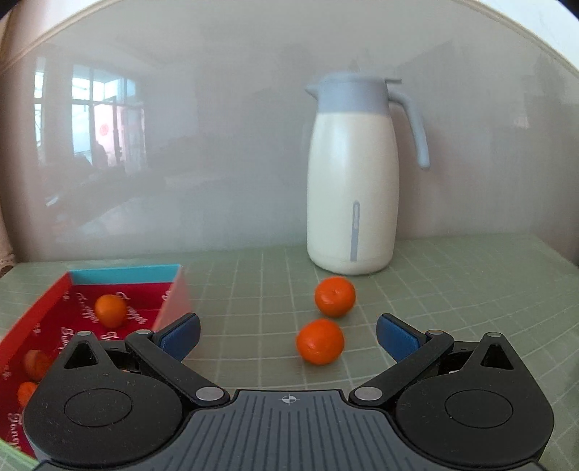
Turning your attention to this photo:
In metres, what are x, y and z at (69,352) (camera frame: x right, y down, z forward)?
(-0.076, 0.035, 0.065)

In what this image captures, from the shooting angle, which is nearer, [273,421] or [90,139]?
[273,421]

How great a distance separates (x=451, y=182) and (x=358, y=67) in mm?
272

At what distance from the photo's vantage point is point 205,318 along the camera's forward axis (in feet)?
0.92

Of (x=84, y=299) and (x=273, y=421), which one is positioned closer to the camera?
(x=273, y=421)

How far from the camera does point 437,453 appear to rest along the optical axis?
0.04 meters

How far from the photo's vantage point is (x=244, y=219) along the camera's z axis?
0.45 meters

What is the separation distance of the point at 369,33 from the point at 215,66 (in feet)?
0.88

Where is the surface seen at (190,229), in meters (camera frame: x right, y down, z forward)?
(-0.175, -0.037, 0.456)

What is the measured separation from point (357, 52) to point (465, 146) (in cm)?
26.9

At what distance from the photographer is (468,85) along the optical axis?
366mm

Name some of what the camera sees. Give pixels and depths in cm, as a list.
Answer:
- jug (353, 202): 31.6 cm
- green table (452, 290): 30.4 cm

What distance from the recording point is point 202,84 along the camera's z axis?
1.193 ft

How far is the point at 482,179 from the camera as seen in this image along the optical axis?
0.44 metres

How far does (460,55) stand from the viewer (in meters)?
0.34

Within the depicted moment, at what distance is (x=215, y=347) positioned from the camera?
239 mm

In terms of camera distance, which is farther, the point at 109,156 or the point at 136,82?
the point at 109,156

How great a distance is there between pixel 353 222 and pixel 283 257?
0.14m
